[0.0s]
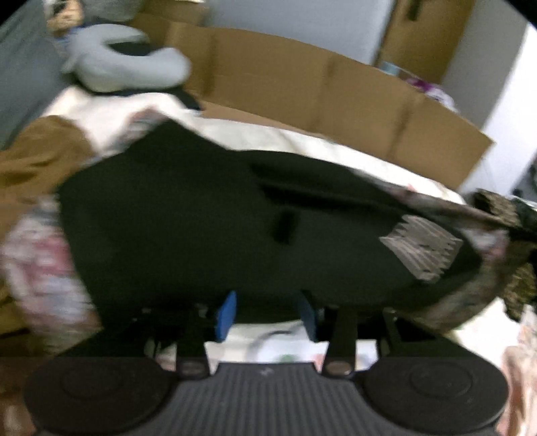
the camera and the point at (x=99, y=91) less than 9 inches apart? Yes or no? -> no
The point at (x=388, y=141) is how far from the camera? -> 21.1 inches
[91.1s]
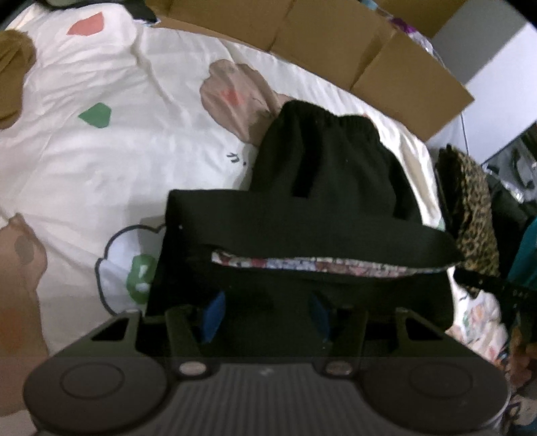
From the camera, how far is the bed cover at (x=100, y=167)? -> 7.8 inches
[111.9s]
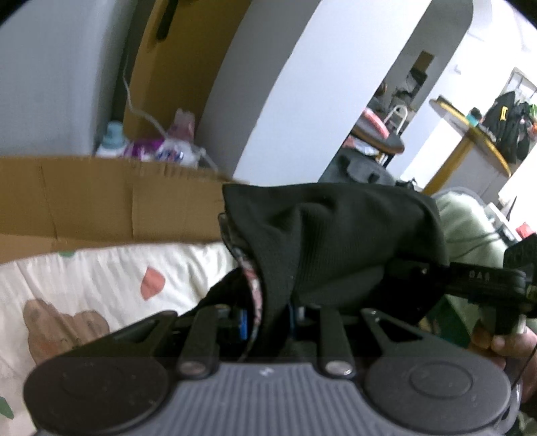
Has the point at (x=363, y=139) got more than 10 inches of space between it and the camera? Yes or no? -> yes
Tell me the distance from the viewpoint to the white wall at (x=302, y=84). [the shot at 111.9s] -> 16.3 inches
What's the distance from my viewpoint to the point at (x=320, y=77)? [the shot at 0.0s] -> 19.4 inches
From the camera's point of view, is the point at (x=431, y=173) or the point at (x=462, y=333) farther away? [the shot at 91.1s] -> the point at (x=431, y=173)
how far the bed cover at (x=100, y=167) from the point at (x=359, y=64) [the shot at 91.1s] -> 20.9 inches
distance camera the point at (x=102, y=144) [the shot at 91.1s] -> 8.2 inches
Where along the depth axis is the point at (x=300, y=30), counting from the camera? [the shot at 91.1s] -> 15.7 inches
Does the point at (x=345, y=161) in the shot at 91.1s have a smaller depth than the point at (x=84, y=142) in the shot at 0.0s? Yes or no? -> yes
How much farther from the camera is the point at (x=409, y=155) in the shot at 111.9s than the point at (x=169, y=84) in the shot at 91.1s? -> 57.2 inches
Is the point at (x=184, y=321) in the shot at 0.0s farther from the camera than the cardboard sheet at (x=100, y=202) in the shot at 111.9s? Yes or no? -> no
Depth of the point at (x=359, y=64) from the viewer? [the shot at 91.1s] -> 16.5 inches
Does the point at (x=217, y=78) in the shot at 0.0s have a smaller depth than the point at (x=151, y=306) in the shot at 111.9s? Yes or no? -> no
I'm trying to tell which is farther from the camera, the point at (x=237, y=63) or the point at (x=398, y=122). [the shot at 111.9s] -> the point at (x=398, y=122)
